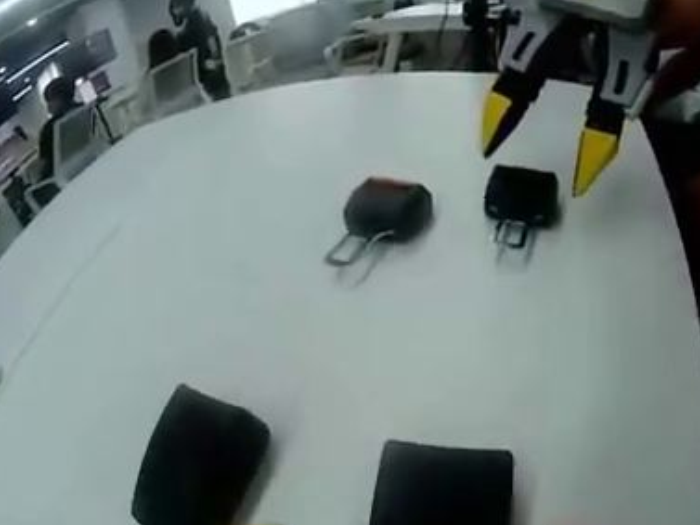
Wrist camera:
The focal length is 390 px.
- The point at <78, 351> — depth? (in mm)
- 269 millimeters
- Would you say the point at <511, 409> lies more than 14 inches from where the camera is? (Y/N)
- N
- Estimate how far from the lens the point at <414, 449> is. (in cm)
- 12.9 centimeters
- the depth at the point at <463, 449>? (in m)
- 0.124 meters
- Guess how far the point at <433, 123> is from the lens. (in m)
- 0.414 meters
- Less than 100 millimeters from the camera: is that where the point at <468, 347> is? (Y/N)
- N
